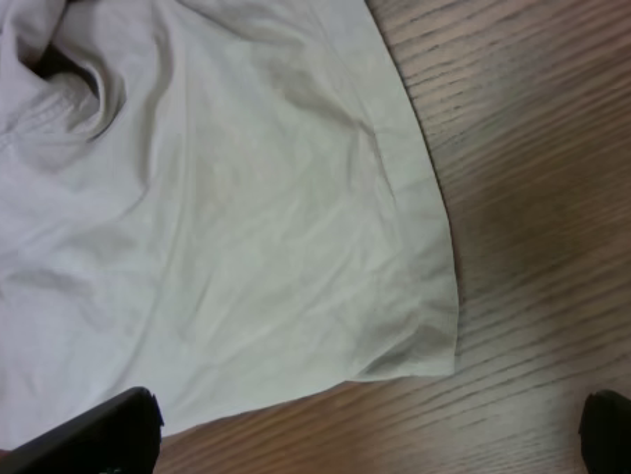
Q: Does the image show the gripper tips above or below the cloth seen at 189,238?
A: below
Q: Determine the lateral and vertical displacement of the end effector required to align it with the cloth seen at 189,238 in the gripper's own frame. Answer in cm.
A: left: 12.6 cm; down: 5.2 cm
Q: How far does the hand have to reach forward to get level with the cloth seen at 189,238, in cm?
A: approx. 21.3 cm
